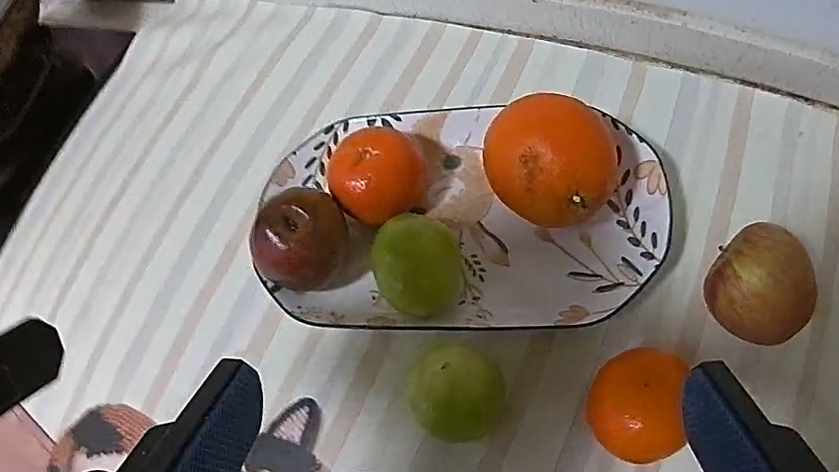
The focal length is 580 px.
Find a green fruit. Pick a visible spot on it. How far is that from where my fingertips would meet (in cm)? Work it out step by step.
Where the fingertips would meet: at (474, 367), depth ≈ 12.9 cm
Green fruit: at (419, 264), depth ≈ 31.8 cm
Forward = object depth − fingertip depth = 31.8 − 12.9 = 18.9 cm
Right of the fingertips ≈ -2.9 cm
Down from the fingertips ≈ -0.6 cm
Distance = √(forward² + right² + down²) = √(18.9² + (-2.9)² + (-0.6)²) = 19.1 cm
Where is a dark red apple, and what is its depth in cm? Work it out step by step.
Pixel: (299, 238)
Edges: (299, 187), (299, 289)
Apparent span = 289 − 187 = 102 px
Physical span ≈ 6.2 cm
Depth = focal length × physical span / apparent span = 580 × 6.2 / 102 = 35.3 cm
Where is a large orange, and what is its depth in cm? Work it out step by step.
Pixel: (551, 159)
Edges: (502, 109), (600, 207)
Apparent span = √((600 − 502)² + (207 − 109)²) = 139 px
Physical span ≈ 7.9 cm
Depth = focal length × physical span / apparent span = 580 × 7.9 / 139 = 33.0 cm
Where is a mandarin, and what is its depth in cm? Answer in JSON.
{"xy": [637, 406], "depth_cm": 26.7}
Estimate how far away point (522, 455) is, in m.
0.306
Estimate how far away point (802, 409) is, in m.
0.285
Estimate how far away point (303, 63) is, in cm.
49.3
